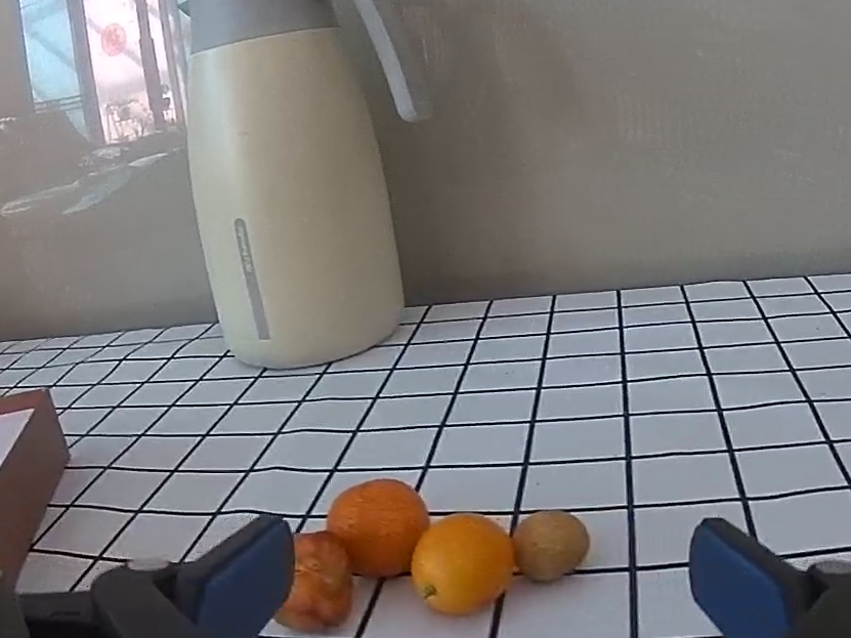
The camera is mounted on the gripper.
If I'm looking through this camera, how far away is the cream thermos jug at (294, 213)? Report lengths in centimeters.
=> Close to 45.9 cm.
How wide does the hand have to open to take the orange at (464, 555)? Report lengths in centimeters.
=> The orange at (464, 555): about 3.6 cm.
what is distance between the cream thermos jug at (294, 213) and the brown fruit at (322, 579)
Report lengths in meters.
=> That's roughly 0.275 m.
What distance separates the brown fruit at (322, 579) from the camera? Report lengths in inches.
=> About 9.7 in from the camera.
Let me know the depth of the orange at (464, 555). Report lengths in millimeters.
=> Roughly 249 mm.
